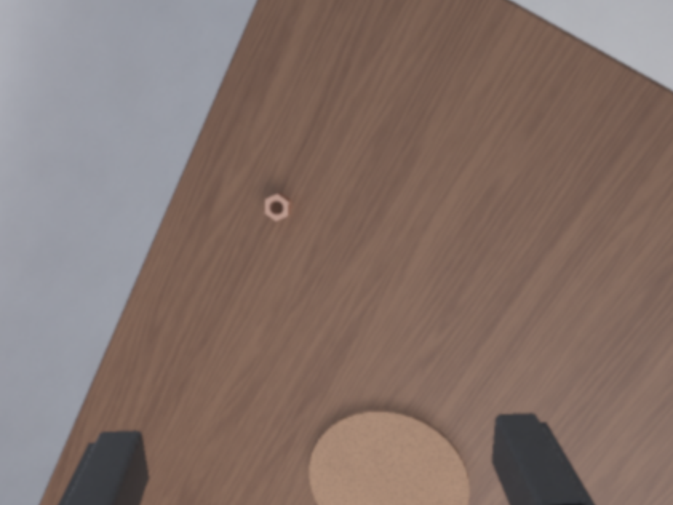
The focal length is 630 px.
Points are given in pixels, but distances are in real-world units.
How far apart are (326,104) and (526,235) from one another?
122 mm

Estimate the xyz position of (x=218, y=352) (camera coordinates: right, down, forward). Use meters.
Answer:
(-0.071, 0.060, 0.382)

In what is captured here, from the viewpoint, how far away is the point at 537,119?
306mm

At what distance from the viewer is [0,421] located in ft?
3.312

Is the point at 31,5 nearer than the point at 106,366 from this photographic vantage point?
No

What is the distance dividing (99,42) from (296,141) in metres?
0.474

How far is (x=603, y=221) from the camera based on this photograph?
12.27 inches

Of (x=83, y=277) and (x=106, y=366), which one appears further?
(x=83, y=277)

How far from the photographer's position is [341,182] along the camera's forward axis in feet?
1.105

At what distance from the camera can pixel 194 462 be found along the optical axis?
40.8 cm

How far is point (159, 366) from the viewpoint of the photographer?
0.395 metres

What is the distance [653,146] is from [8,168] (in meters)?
0.626

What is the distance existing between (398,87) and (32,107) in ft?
1.610

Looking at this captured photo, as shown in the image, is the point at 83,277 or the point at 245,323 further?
the point at 83,277

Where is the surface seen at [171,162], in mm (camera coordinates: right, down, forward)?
(-281, -154, 1083)

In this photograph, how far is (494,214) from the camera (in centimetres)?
32.3

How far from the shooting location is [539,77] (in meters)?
0.301

